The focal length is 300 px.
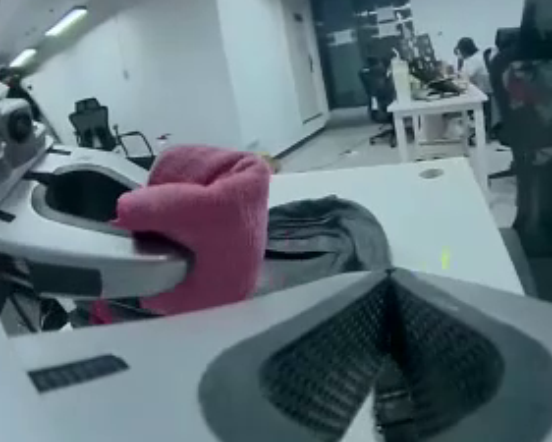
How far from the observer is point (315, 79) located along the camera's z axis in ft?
15.170

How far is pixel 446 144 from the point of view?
2336mm

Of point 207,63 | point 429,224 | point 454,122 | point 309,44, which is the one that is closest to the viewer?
point 429,224

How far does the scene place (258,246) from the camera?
0.183 m

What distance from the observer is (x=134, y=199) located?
0.143 m

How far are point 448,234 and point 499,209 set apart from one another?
1604mm

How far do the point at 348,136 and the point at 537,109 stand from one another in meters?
3.809

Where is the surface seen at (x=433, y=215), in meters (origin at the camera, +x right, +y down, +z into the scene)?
(0.254, 0.001, 0.451)

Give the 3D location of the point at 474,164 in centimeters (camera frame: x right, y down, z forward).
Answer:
(173.9, -43.2, 221.9)

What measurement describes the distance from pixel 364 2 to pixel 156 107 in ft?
11.226

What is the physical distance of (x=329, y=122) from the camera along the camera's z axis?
196.81 inches

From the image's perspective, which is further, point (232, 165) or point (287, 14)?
point (287, 14)

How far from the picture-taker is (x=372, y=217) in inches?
15.30

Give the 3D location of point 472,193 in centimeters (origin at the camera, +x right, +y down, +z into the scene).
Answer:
(34.5, -3.2, 45.7)

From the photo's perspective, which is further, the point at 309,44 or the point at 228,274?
the point at 309,44

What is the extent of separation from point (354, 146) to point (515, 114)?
10.560 ft

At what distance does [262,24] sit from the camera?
339.4cm

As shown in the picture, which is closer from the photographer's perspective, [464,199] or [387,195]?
[464,199]

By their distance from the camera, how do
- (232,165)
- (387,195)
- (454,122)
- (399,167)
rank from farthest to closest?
(454,122)
(399,167)
(387,195)
(232,165)

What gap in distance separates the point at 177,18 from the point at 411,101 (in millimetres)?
2982

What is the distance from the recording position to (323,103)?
4793mm

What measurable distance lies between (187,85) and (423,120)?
2.710m

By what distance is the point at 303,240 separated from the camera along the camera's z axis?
17.57 inches
